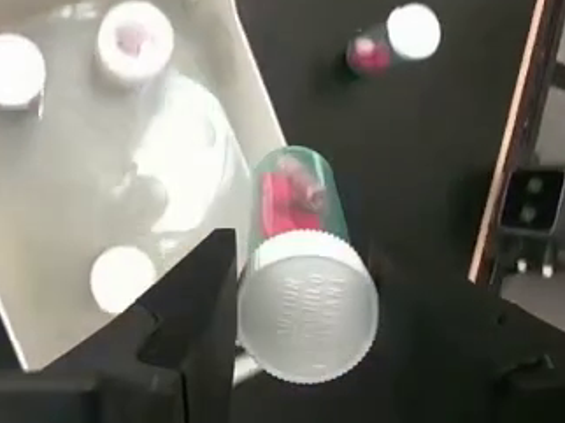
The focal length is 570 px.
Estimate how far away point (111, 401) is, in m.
0.036
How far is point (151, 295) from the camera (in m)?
0.077
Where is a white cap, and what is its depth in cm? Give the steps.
Position in the image: (306, 308)
Opposite edges: (303, 230), (312, 381)
Apparent span = sqrt((312 - 303)^2 + (381 - 230)^2) = 151 px
Physical span: about 2.7 cm
Depth = focal length * physical span / apparent span = 570 * 2.7 / 151 = 10.2 cm
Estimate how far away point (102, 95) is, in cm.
30.0
